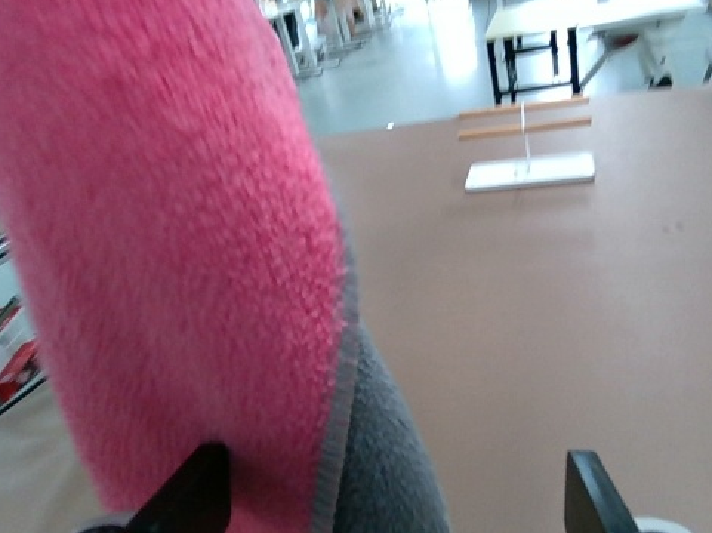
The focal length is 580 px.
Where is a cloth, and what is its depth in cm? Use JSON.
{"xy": [157, 221], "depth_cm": 12.8}
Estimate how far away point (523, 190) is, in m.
1.033
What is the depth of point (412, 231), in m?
0.974
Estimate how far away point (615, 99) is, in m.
1.371
